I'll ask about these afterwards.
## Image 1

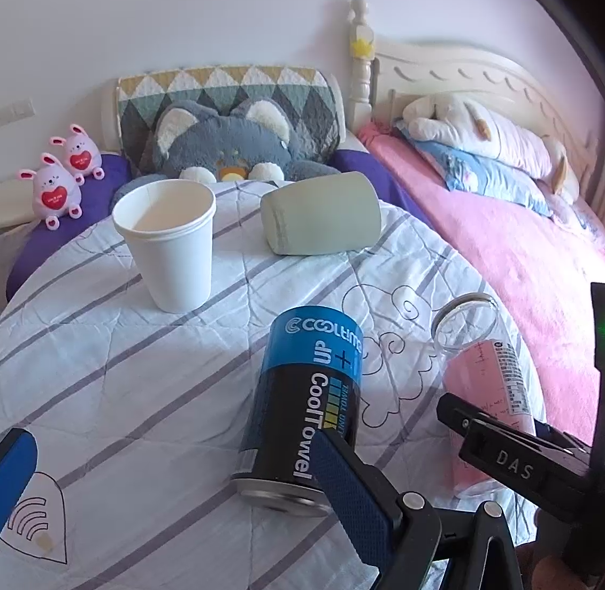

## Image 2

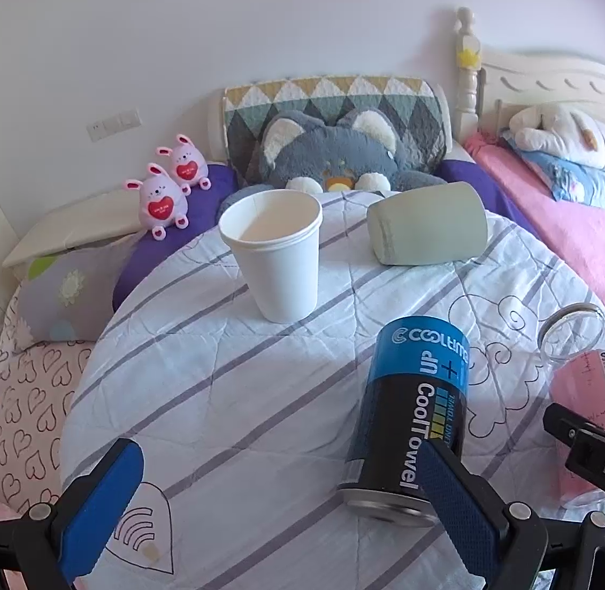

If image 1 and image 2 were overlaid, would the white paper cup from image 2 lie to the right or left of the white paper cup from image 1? right
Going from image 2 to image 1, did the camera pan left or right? right
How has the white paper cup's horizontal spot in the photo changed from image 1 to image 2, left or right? right
